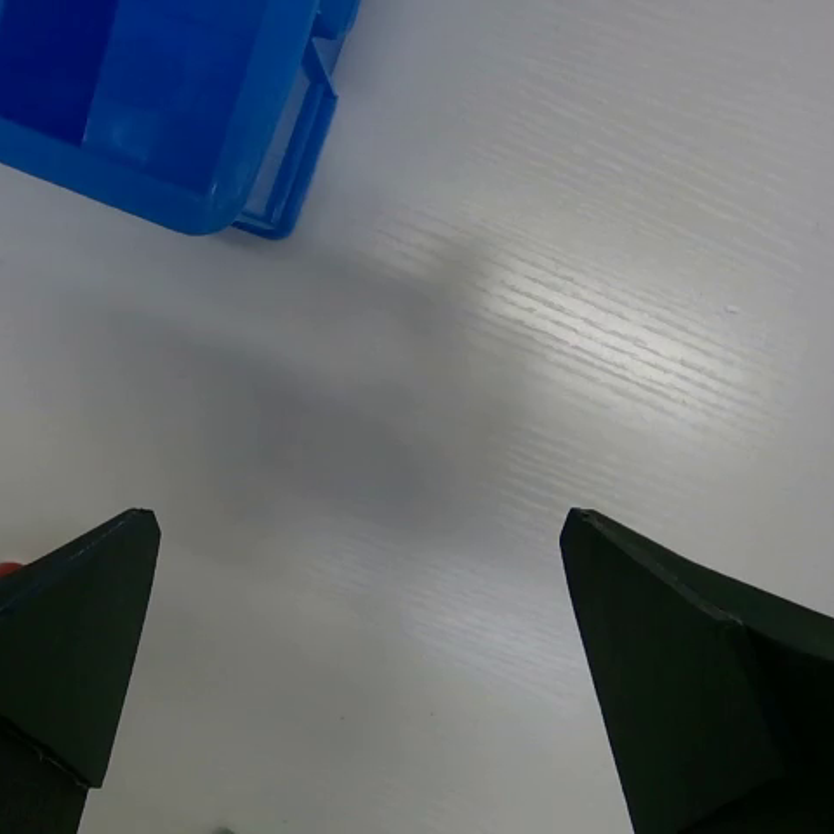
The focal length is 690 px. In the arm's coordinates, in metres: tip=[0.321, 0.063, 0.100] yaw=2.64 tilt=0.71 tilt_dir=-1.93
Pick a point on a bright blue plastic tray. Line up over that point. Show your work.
Bright blue plastic tray: pixel (178, 112)
Going straight down, the gripper lands at: (397, 437)
Gap right in the picture ~ -0.079 m
Gap up in the picture ~ 0.119 m
Picture right, in the arm's axes = (cos(yaw), sin(yaw)) = (cos(2.64), sin(2.64)) = (-0.877, 0.481)
Picture up, in the arm's axes = (-sin(yaw), cos(yaw)) = (-0.481, -0.877)
Move = gap right * picture right + gap up * picture up = -0.079 * (-0.877, 0.481) + 0.119 * (-0.481, -0.877) = (0.012, -0.142) m
New position = tip + move = (0.321, 0.063) + (0.012, -0.142) = (0.333, -0.079) m
Length of the move = sqrt(0.012**2 + (-0.142)**2) = 0.143 m
Lined up already (within 0.02 m)? 0.143 >= 0.02, so no
